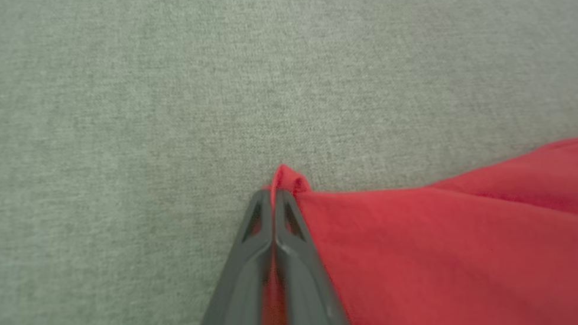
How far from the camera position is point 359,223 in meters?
0.098

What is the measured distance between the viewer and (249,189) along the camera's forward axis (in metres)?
0.099

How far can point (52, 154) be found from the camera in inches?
3.62

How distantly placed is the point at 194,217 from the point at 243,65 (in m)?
0.067

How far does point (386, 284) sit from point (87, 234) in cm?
9.7

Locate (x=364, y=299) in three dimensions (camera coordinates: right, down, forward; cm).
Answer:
(2.4, 4.3, 8.7)

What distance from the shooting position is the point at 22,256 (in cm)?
7.7

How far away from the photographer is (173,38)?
12.2cm

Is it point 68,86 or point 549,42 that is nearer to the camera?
point 68,86

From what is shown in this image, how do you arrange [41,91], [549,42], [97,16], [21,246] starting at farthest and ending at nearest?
[549,42] > [97,16] > [41,91] > [21,246]

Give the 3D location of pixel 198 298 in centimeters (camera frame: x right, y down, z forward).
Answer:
(-2.8, 4.2, 8.3)

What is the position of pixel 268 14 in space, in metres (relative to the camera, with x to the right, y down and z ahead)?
(-0.010, -0.068, 0.138)

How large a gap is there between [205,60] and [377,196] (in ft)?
0.284

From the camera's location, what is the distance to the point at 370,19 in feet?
0.490

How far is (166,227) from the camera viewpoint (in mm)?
89

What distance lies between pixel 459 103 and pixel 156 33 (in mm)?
136

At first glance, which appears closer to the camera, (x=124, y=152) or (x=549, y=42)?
(x=124, y=152)

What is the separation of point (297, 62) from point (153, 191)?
0.262 ft

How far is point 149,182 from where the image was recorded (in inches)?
3.70

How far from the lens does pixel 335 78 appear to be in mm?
128

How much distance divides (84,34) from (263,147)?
0.091m

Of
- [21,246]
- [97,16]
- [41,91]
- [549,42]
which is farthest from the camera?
[549,42]
